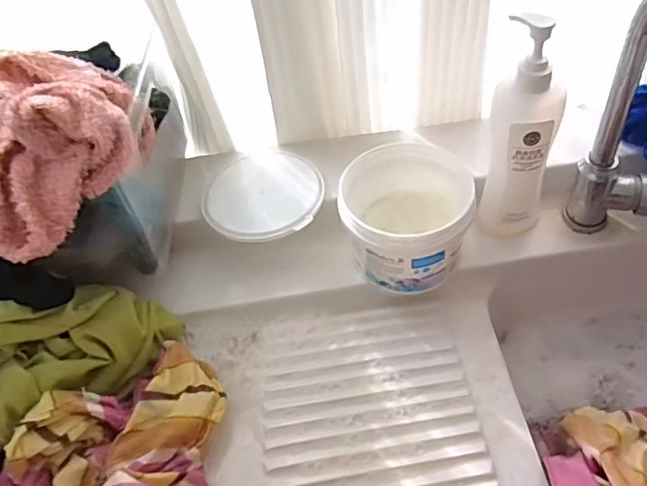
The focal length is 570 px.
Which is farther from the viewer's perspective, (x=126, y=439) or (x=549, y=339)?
(x=549, y=339)

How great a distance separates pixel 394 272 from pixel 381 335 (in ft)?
0.238

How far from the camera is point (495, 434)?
1.590 ft

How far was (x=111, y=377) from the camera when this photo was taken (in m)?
0.514

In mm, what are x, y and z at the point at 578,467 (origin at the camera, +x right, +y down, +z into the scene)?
(201, 176, 428)

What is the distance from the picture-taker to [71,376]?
49.8cm

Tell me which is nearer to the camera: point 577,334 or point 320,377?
point 320,377

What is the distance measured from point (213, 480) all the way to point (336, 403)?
0.383 feet

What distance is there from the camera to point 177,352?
53.5 centimetres

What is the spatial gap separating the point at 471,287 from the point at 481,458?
183 millimetres

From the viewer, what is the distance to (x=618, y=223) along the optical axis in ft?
1.947

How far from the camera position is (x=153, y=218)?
55.5cm

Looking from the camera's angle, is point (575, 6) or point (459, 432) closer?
point (459, 432)

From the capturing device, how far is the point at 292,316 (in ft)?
1.953

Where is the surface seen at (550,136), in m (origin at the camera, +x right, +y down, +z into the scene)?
(0.215, -0.101, 0.504)

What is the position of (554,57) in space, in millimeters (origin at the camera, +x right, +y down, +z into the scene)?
(295, -237, 676)

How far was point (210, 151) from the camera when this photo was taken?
691mm

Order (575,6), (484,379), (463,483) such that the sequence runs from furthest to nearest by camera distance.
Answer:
(575,6), (484,379), (463,483)

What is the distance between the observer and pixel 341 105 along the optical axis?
0.645m

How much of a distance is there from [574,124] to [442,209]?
0.244m

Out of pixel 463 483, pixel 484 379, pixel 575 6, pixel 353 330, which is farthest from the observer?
pixel 575 6

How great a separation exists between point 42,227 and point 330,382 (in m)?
0.270

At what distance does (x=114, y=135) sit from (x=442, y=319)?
343 millimetres
